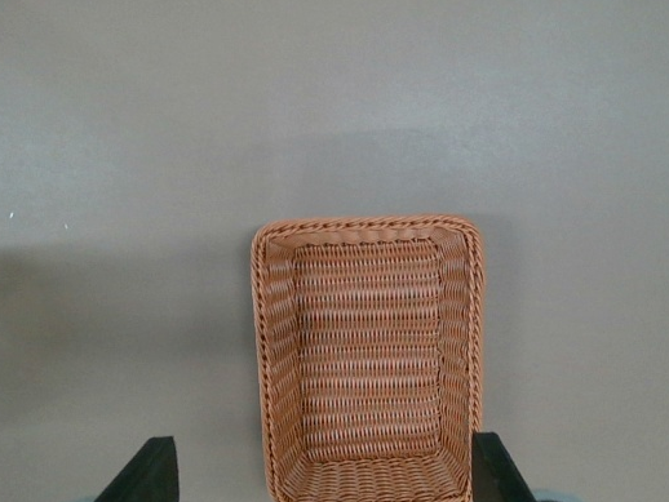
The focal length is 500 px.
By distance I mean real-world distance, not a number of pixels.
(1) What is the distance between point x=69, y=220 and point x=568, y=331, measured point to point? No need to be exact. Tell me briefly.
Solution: Around 0.60 m, point to point.
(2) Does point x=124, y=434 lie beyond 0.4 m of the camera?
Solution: Yes
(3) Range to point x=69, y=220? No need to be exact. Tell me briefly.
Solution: Looks like 0.60 m.
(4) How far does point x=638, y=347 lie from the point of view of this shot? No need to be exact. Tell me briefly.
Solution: It's about 0.57 m away.
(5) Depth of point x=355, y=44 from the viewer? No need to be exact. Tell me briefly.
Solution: I'd estimate 0.55 m.
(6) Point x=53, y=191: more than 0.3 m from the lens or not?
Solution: Yes
